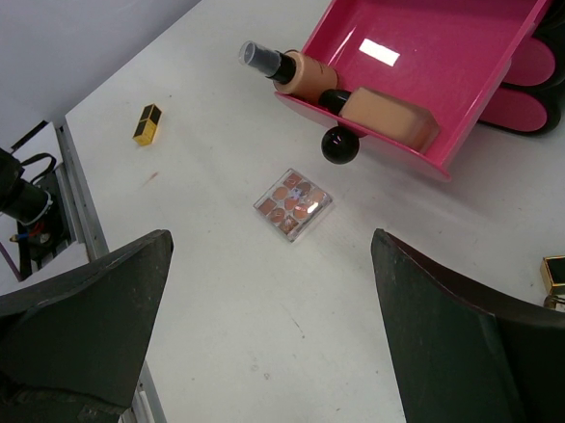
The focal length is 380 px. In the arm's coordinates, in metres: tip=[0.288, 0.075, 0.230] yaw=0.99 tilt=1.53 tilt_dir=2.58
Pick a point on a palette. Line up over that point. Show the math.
Palette: pixel (292, 204)
Where the gripper would land: (381, 362)
Gap right in the image ≈ -0.075 m
Gap up in the image ≈ 0.173 m
Image right, in the arm's axes = (cos(yaw), sin(yaw)) = (cos(0.99), sin(0.99)) = (0.549, 0.836)
Image up, in the arm's axes = (-sin(yaw), cos(yaw)) = (-0.836, 0.549)
Move = gap right × image right + gap up × image up = -0.075 × (0.549, 0.836) + 0.173 × (-0.836, 0.549) = (-0.186, 0.032) m
Goal = tip + move = (0.288, 0.075) + (-0.186, 0.032) = (0.102, 0.107) m
Distance to move = √((-0.186)² + 0.032²) = 0.189 m
Lined up before moving (within 0.02 m)? 0.189 ≥ 0.02, so no
